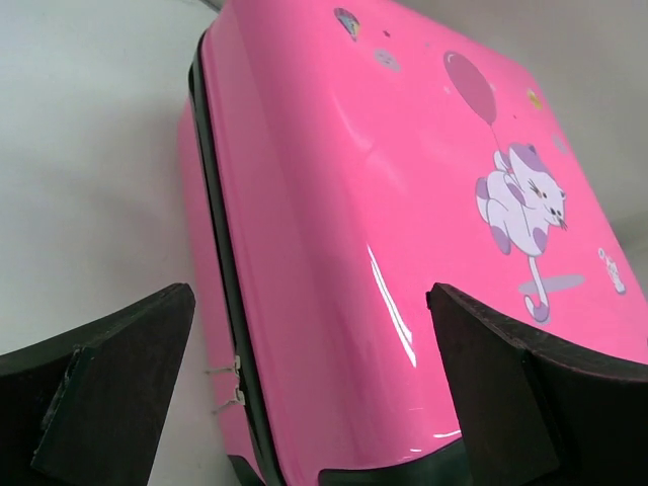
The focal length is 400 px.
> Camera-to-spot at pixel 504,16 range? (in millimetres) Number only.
531
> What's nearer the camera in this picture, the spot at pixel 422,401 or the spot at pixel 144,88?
spot at pixel 422,401
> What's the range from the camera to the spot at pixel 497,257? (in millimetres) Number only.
267
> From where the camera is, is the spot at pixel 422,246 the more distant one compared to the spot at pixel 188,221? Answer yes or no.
No
